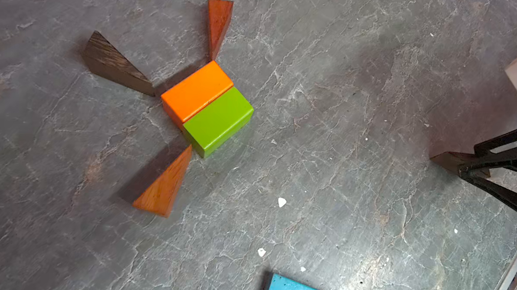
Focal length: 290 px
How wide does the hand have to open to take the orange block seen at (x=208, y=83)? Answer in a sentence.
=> The breadth of the orange block seen at (x=208, y=83) is about 1.2 in.
